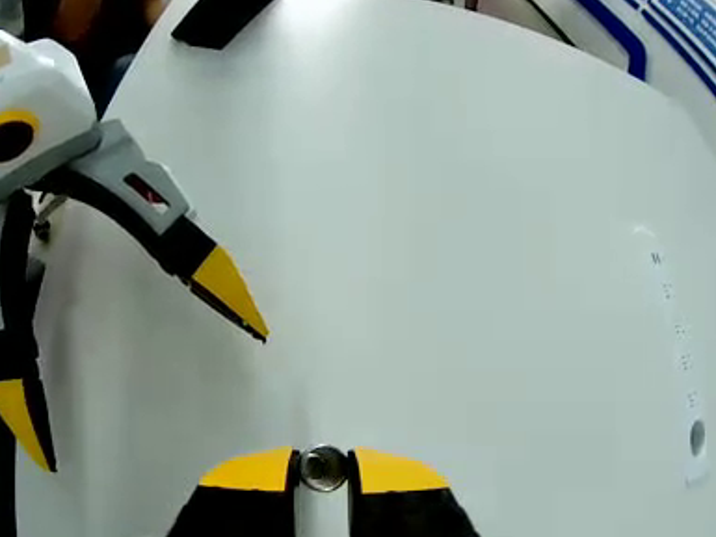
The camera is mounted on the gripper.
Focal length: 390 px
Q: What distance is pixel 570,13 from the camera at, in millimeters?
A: around 2252 mm
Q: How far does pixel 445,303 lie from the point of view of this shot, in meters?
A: around 0.278 m
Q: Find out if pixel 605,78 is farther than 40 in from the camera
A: nope
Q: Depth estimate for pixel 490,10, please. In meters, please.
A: around 1.980 m
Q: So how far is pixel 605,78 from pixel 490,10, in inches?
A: around 75.9 in
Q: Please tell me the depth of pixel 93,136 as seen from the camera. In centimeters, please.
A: around 12.9 cm
